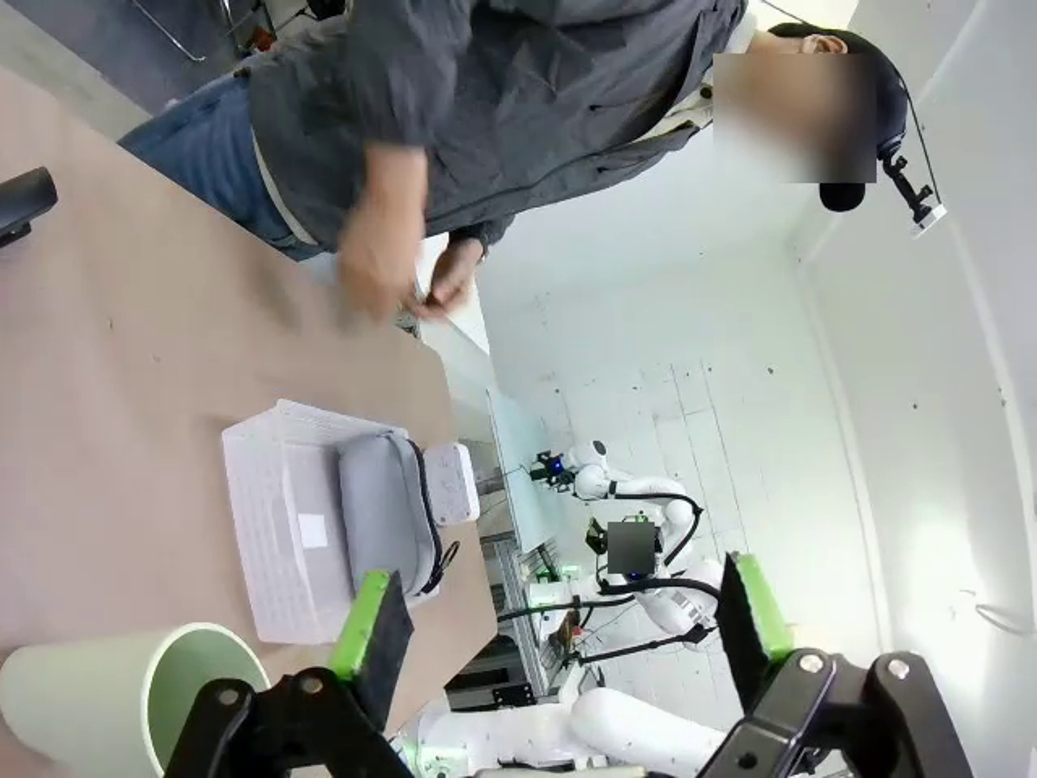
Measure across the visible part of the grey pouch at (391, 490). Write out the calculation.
Physical size ≈ 18.8 cm
Edge pixels: (381, 433), (410, 595)
Size in pixels = √((410 − 381)² + (595 − 433)²) = 165 px
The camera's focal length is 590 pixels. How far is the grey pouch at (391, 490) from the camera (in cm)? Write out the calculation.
Depth = focal length × physical size ÷ size in pixels = 590 × 18.8 ÷ 165 = 67.2 cm
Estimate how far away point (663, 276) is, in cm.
373.1
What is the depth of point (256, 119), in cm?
59.6
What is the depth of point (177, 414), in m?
0.433
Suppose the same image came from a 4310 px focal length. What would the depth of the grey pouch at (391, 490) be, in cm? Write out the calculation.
Depth = focal length × physical size ÷ size in pixels = 4310 × 18.8 ÷ 165 = 491.1 cm
